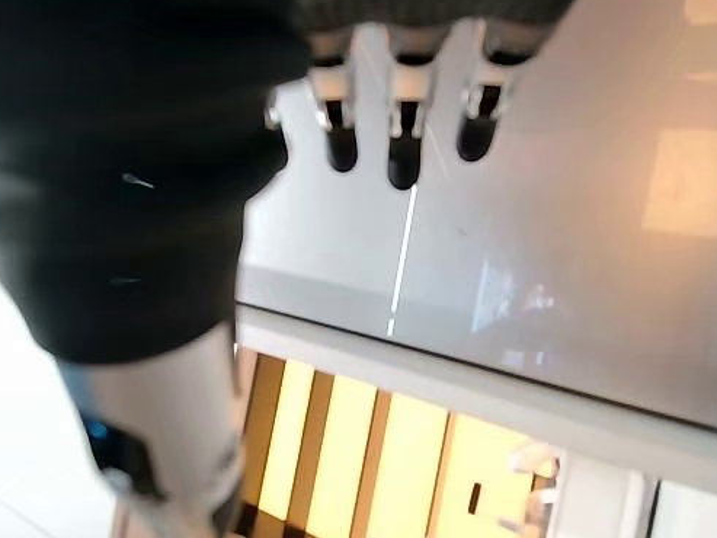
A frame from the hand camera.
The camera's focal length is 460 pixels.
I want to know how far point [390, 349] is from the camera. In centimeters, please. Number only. 33.8
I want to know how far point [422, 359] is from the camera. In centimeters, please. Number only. 32.1
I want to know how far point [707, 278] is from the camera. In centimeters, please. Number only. 28.2
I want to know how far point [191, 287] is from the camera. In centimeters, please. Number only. 6.9
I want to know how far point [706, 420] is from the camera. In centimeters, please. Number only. 27.5
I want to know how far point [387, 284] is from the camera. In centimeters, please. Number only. 36.0
